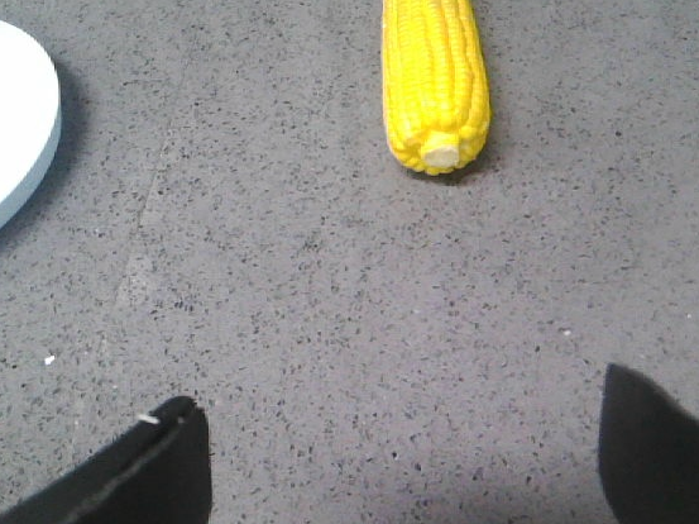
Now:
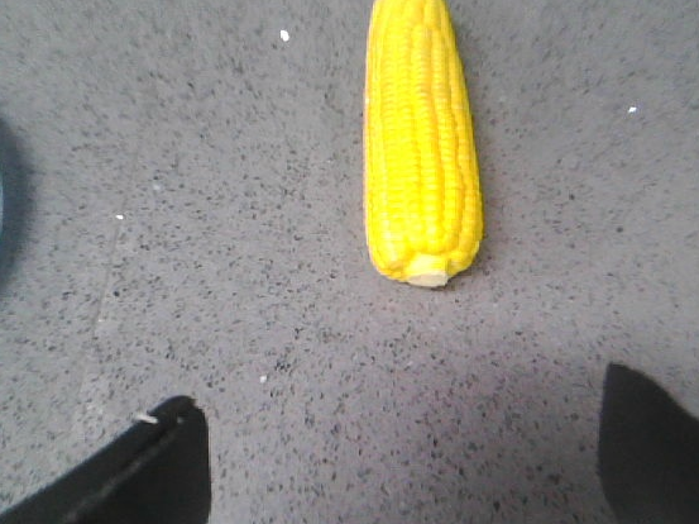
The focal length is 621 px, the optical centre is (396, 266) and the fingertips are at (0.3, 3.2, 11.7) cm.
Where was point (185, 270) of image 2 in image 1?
[222, 173]
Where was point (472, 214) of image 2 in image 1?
[480, 94]
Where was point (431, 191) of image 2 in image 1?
[443, 74]
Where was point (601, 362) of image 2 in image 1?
[606, 238]
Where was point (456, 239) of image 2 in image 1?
[466, 113]
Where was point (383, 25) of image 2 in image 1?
out of view
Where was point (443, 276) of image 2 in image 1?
[455, 154]
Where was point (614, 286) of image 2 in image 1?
[615, 178]
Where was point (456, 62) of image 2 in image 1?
out of view
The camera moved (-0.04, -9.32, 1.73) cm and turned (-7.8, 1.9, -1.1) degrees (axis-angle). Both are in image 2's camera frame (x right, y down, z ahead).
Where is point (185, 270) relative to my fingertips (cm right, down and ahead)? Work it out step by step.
Same point in image 1: (222, 173)
Lens distortion: small
Without the rotation = (222, 173) rotated by (7.8, -1.9, 1.1) degrees = (196, 79)
Shift in y = 79 − 270 = -191 px
Pixels from centre = 79 − 266 = -187 px
Depth = (focal length × move down − pixels from centre × move ahead) / shift = (621 × (-9.32) − (-187) × 1.73) / (-191) = (-5787.72 − (-323.51)) / (-191) = -5464.21 / (-191) = 28.6 cm
Right of the camera = (x − centre x) × depth / focal length = (185 − 396) × 28.6 / 621 = -9.7 cm
Down from the camera = (y − centre y) × depth / focal length = (270 − 266) × 28.6 / 621 = 0.2 cm
From the fingertips = (right, down, depth) − fingertips = (-9.7, 0.2, 28.6) − (0.3, 3.2, 11.7) = (-10.0, -3.0, 16.9) cm
Is that point where the fingertips would close? no
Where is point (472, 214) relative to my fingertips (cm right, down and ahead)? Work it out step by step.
Same point in image 1: (480, 94)
Lens distortion: small
Without the rotation = (480, 94) rotated by (7.8, -1.9, 1.1) degrees = (467, 1)
Shift in y = 1 − 214 = -213 px
Pixels from centre = 1 − 266 = -265 px
Depth = (focal length × move down − pixels from centre × move ahead) / shift = (621 × (-9.32) − (-265) × 1.73) / (-213) = (-5787.72 − (-458.45)) / (-213) = -5329.27 / (-213) = 25.0 cm
Right of the camera = (x − centre x) × depth / focal length = (472 − 396) × 25.0 / 621 = 3.1 cm
Down from the camera = (y − centre y) × depth / focal length = (214 − 266) × 25.0 / 621 = -2.1 cm
From the fingertips = (right, down, depth) − fingertips = (3.1, -2.1, 25.0) − (0.3, 3.2, 11.7) = (2.8, -5.3, 13.3) cm
Is that point where the fingertips would close? no
